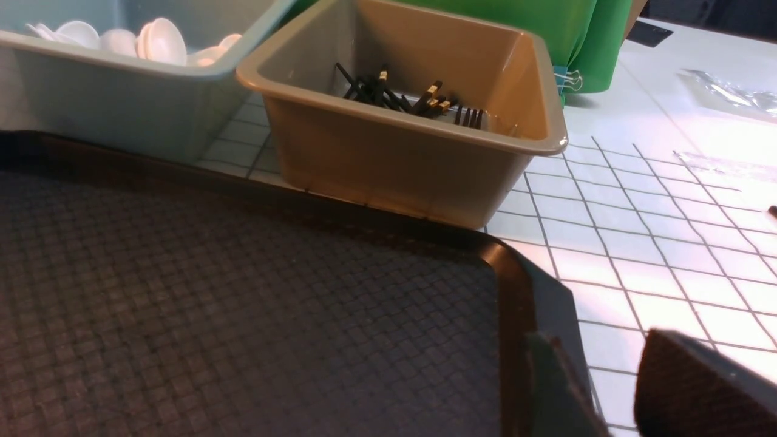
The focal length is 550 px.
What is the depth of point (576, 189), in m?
0.506
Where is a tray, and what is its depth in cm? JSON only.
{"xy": [230, 305], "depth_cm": 30.8}
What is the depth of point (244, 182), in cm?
39.3
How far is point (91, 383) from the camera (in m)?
0.253
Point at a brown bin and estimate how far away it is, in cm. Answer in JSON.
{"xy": [376, 156], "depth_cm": 38.0}
